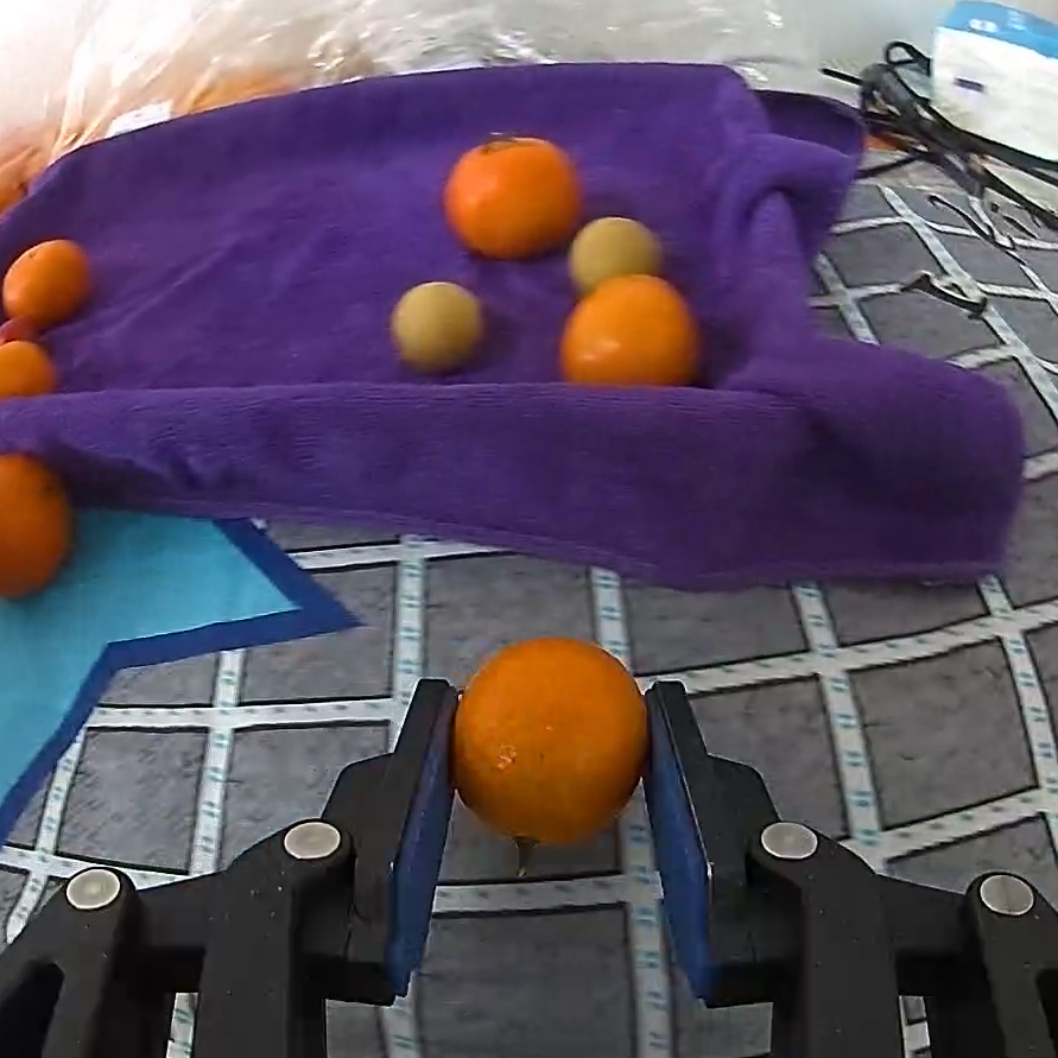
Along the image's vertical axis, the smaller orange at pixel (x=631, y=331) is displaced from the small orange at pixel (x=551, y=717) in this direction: up.
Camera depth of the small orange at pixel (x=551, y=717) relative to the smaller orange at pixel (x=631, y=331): closer.
